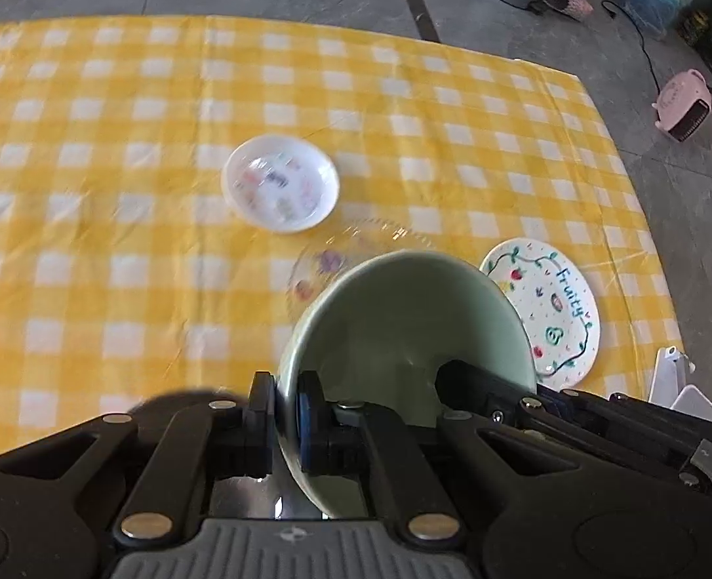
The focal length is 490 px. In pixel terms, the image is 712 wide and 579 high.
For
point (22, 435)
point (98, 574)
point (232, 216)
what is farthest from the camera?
point (232, 216)

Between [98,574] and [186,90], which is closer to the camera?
[98,574]

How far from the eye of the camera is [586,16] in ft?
5.454

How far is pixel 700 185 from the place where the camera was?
143.6 centimetres

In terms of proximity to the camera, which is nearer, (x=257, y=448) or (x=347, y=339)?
(x=257, y=448)

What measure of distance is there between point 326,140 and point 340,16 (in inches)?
36.83

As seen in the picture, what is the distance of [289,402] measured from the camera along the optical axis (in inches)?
5.30

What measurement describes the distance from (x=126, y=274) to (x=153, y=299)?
0.031 meters

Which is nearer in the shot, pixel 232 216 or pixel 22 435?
pixel 22 435

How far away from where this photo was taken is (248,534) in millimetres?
59

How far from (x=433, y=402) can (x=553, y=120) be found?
52.2 cm

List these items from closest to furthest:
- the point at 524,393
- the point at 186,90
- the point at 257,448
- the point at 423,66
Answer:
1. the point at 257,448
2. the point at 524,393
3. the point at 186,90
4. the point at 423,66

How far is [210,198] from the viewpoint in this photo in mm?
397

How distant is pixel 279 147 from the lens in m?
0.428

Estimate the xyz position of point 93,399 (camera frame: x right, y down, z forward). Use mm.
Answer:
(-187, 82, 310)

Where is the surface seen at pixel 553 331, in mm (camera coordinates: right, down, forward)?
(190, 41, 443)

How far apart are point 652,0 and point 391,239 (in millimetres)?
2315

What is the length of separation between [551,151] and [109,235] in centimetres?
50.0

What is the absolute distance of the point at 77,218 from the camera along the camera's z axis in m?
0.355

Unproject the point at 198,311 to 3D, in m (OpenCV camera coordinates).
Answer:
(-0.119, 0.018, 0.359)

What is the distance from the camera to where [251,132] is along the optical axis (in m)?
0.436

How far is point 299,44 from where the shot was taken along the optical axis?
1.651 feet

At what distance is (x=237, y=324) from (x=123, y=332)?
8.8 centimetres
